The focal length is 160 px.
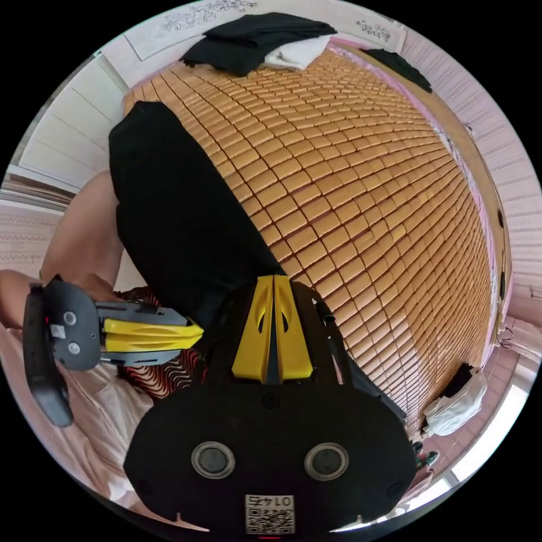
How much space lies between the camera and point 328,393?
0.148ft

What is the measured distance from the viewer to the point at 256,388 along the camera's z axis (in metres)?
0.047

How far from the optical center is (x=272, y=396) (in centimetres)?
4.6

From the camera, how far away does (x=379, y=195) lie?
0.203m

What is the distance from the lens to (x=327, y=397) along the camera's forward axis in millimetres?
44

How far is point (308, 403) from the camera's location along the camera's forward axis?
43 mm

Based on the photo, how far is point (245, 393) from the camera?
0.046m
